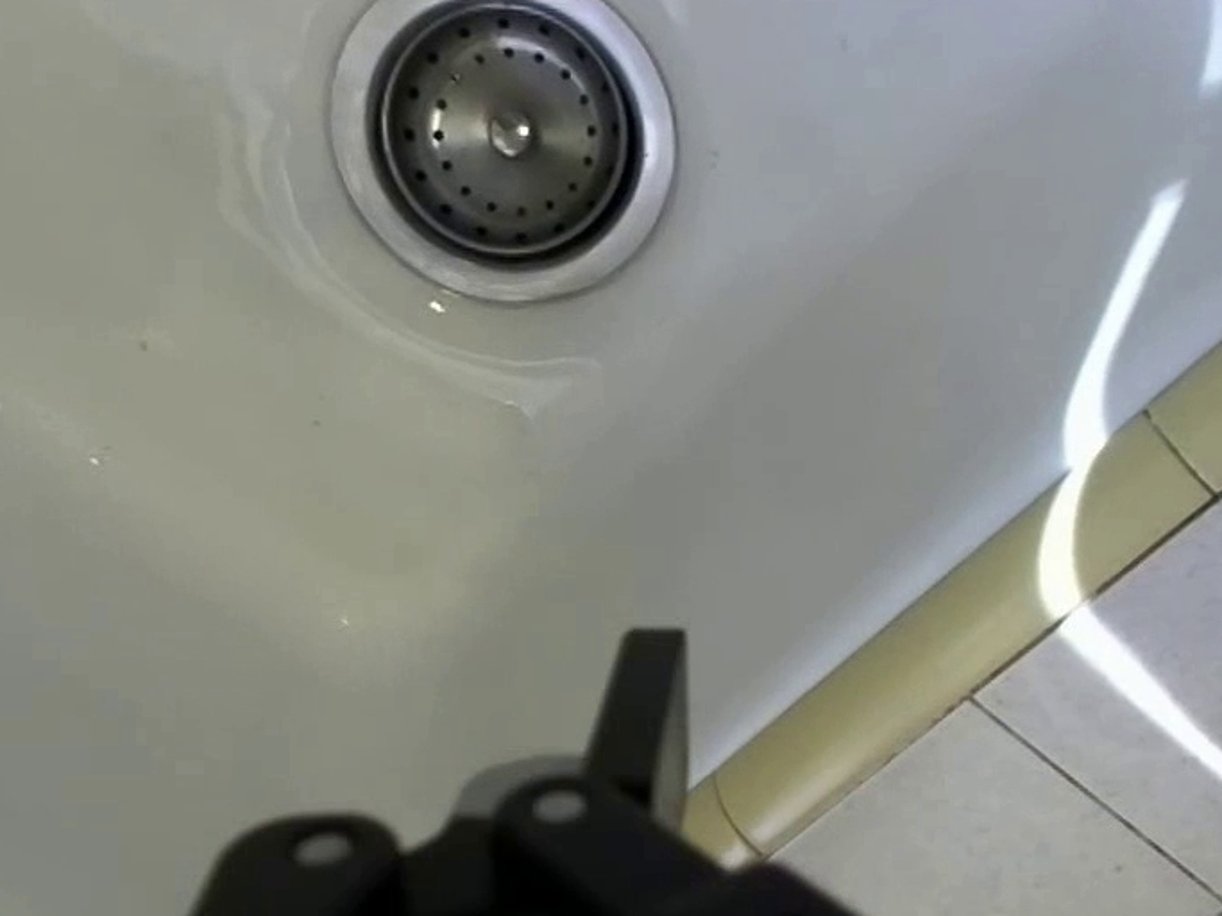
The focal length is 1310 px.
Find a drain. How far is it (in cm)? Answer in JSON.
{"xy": [501, 113], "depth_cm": 43.7}
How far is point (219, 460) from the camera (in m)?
0.477
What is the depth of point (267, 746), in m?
0.468
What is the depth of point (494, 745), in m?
0.465
